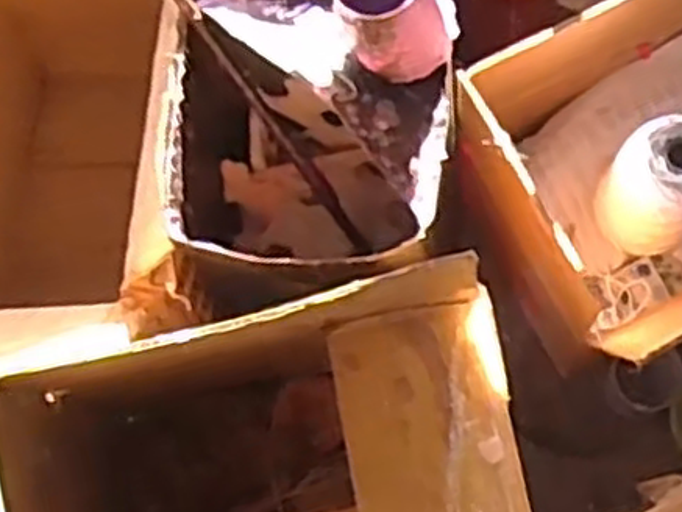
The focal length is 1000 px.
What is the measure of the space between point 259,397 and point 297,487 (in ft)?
0.285

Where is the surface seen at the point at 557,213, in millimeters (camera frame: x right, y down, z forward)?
(211, -41, 958)

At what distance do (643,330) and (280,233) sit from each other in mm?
372

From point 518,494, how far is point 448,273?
6.97 inches

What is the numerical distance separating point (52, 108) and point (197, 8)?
0.393 metres

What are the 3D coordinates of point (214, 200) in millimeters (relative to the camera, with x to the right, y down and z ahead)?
(-122, -56, 1010)

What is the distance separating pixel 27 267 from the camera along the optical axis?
1091mm

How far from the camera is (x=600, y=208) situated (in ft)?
3.078

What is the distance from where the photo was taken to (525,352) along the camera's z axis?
3.559ft

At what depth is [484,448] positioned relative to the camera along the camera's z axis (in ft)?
2.416

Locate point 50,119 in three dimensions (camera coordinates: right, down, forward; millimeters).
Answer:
(-336, -162, 1217)

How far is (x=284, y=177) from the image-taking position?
106.3 centimetres

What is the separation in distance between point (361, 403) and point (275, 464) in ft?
0.586

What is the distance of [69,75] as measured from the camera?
1.192 metres

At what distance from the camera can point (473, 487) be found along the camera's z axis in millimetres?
724

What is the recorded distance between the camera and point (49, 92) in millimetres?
1198

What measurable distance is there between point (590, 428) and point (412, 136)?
414mm

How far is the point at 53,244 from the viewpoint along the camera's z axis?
3.716 ft
